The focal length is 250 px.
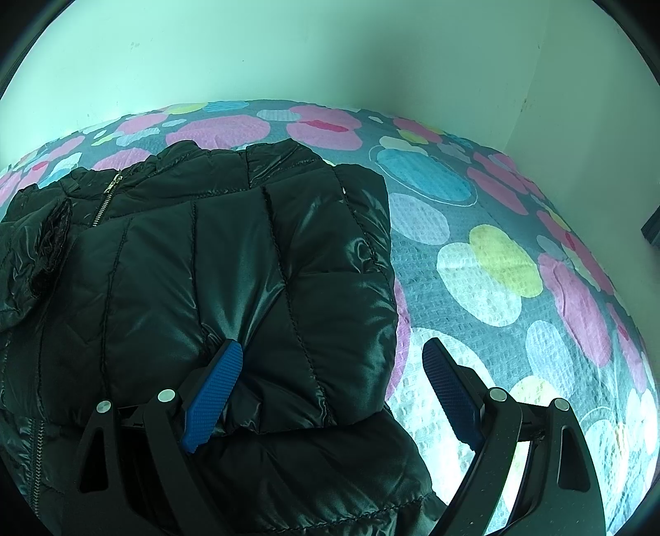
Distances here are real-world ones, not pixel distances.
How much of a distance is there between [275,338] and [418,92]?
67.0 centimetres

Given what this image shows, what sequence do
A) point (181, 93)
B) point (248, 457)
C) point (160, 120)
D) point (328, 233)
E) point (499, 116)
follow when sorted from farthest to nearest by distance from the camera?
1. point (499, 116)
2. point (181, 93)
3. point (160, 120)
4. point (328, 233)
5. point (248, 457)

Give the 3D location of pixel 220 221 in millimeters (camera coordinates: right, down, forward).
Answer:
(-70, -34, 143)

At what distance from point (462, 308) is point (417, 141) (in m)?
0.385

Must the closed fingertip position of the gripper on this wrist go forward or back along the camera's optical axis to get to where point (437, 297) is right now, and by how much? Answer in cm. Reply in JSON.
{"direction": "forward", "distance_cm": 3.5}

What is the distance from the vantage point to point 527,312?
170 millimetres

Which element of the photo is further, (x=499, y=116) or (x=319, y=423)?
(x=499, y=116)

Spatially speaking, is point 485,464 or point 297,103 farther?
point 297,103

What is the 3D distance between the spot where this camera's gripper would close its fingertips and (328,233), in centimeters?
6.0

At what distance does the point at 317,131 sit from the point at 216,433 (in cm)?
38.3

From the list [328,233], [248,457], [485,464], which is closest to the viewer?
[485,464]

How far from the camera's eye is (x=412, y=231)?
21.1cm

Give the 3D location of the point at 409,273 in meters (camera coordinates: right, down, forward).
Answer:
(0.054, -0.001, 0.174)

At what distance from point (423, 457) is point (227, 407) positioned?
93mm

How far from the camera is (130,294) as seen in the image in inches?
3.87

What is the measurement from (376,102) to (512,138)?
50.2 cm

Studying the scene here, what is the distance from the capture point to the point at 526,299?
0.181 metres

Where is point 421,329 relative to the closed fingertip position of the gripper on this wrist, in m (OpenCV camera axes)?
(0.052, -0.004, 0.015)

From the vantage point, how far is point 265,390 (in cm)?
9.5

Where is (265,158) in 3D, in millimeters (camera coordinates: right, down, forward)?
(-59, -102, 196)

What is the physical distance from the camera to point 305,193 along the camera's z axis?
0.151 metres

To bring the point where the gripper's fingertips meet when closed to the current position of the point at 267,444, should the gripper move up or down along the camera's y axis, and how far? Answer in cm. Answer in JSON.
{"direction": "down", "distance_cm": 3.0}

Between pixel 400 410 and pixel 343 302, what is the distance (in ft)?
0.202

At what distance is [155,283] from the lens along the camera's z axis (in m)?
0.108

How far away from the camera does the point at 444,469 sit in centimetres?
8.8

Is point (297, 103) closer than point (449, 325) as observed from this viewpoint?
No

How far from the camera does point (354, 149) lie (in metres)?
0.317
